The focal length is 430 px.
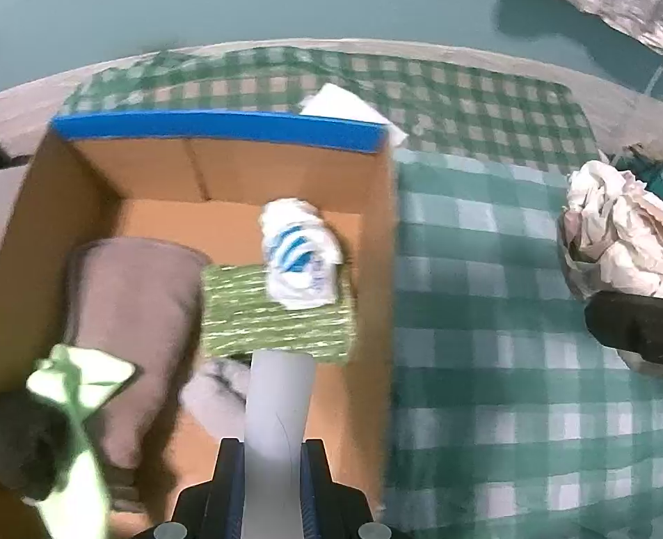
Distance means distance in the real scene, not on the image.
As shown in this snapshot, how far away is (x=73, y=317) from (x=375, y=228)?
0.221 meters

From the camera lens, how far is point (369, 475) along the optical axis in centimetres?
18.8

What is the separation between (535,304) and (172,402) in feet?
1.002

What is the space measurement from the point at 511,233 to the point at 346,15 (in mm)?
644

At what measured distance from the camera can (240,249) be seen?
328 mm

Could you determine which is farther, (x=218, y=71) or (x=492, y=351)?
(x=218, y=71)

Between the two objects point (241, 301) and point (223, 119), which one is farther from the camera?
point (241, 301)

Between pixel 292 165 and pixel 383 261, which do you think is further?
pixel 292 165

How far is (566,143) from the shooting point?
0.852m

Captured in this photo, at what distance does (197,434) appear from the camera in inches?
10.74

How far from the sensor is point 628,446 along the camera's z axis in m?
0.304

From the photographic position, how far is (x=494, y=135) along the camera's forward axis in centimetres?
84.6

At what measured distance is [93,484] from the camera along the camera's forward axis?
0.192m

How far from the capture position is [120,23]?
68.3 centimetres

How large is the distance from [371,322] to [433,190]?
170mm

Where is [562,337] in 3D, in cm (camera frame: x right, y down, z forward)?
(20.5, 5.0, 33.4)

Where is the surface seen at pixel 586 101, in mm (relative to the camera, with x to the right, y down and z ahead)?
(721, -492, 974)

